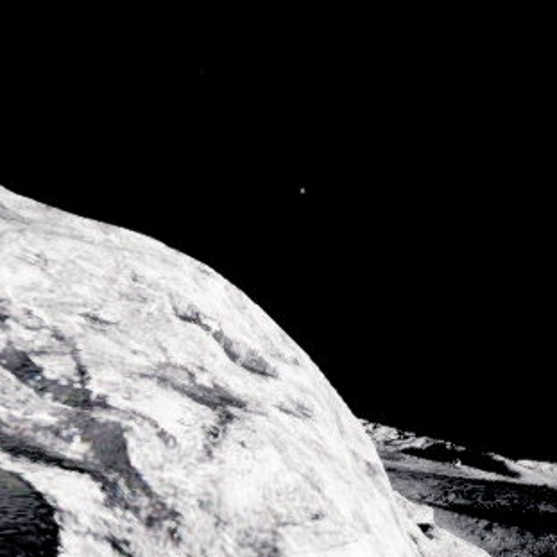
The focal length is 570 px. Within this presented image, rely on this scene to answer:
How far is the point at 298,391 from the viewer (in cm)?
618

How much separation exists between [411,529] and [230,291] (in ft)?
24.4

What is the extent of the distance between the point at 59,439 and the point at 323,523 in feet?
6.28

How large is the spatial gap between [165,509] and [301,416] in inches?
96.1

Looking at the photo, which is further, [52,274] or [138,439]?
[52,274]

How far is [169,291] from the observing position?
229 inches

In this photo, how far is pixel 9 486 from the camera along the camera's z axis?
2573mm

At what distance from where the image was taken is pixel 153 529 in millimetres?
3126

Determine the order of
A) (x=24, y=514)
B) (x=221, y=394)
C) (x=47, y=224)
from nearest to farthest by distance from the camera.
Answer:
(x=24, y=514), (x=221, y=394), (x=47, y=224)

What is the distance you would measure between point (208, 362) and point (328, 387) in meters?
2.90

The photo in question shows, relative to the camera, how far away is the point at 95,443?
3454 millimetres

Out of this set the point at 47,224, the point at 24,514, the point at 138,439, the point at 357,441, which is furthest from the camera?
the point at 357,441

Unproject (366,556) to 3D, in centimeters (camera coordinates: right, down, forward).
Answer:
(63, 201, 398)

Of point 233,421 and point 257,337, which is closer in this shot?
point 233,421

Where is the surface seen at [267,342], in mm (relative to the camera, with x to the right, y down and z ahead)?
(-121, 800, 6782)

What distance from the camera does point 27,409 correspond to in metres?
3.42

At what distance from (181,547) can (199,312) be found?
9.74 feet

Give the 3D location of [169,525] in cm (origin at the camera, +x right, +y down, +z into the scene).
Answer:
(-62, 142, 320)

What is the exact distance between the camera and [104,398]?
3.82 metres

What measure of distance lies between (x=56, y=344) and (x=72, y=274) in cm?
110

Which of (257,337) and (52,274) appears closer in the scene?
(52,274)

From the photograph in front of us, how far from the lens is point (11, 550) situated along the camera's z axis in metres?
2.11

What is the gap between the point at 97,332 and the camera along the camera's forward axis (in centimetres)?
460
